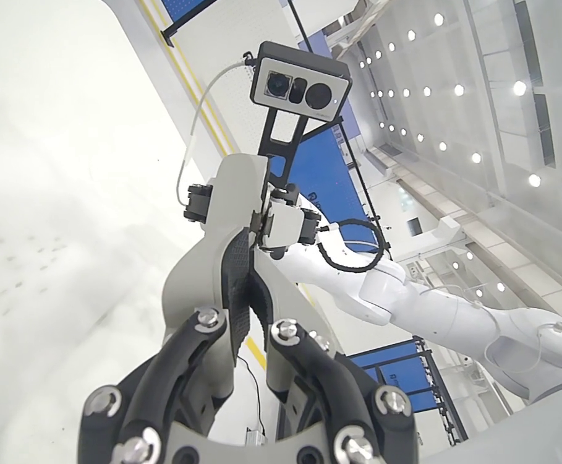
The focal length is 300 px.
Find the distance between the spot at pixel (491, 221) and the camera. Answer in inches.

217.2

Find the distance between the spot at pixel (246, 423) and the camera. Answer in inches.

63.9

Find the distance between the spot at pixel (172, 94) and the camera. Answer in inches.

103.3

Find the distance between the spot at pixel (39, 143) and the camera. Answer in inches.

12.3

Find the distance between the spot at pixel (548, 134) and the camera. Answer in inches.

165.6

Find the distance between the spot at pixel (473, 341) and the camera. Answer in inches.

18.9

